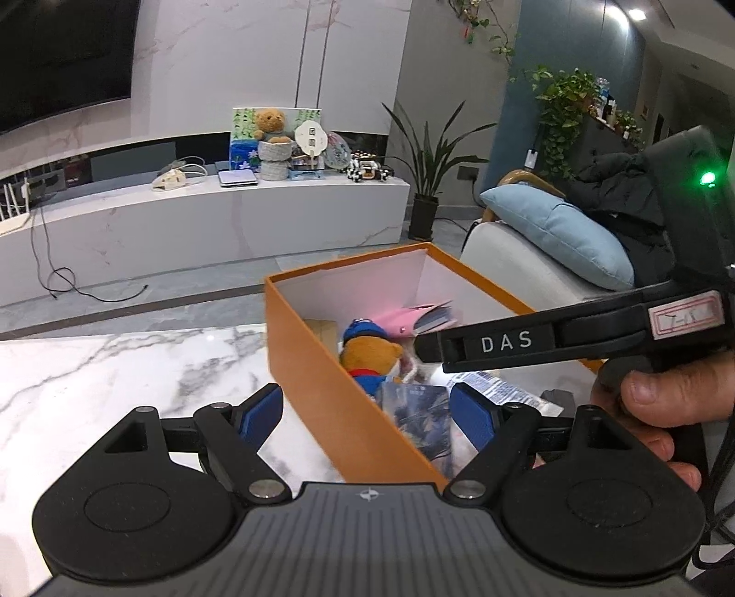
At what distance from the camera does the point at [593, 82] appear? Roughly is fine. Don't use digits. one hundred sixty centimetres
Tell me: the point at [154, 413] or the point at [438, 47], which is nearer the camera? the point at [154, 413]
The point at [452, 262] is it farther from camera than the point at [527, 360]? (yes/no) yes
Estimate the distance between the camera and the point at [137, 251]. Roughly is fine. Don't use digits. one hundred six centimetres
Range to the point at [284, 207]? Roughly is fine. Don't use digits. one hundred twenty-eight centimetres
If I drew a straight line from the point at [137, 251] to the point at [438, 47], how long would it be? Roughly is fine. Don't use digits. one hundred sixty-seven centimetres
